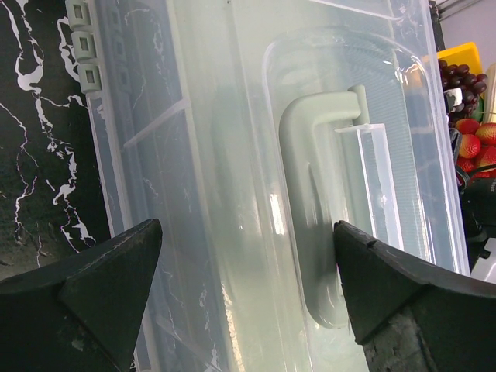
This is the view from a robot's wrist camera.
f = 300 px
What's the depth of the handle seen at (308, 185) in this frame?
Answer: 14.5 cm.
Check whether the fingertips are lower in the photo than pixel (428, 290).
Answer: No.
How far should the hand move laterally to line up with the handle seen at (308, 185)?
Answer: Right: 3.0 cm.
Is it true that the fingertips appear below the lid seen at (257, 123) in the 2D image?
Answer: Yes.
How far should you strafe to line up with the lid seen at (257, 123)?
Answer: Right: 0.6 cm.
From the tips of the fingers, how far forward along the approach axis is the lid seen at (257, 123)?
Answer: 2.8 cm.
